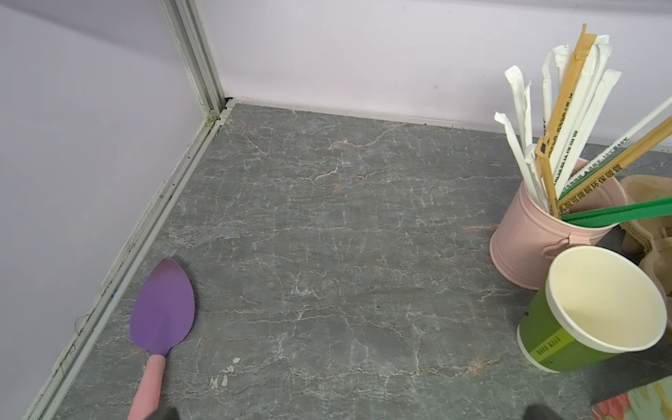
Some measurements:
(1) I need the depth offset of the spot at (x=399, y=88) relative to the spot at (x=448, y=364), please. (Unit: inches)
Solution: ~9 inches
(2) Compute the norm of the vector from the spot at (x=359, y=386) to the spot at (x=581, y=257). (Unit: inches)
Solution: ~9 inches
(3) Which sits further from the lens, the spot at (x=378, y=216) or the spot at (x=359, y=386)?
Solution: the spot at (x=378, y=216)
(4) Quick one: the spot at (x=29, y=45) or the spot at (x=581, y=257), which is farther out from the camera?
Solution: the spot at (x=29, y=45)
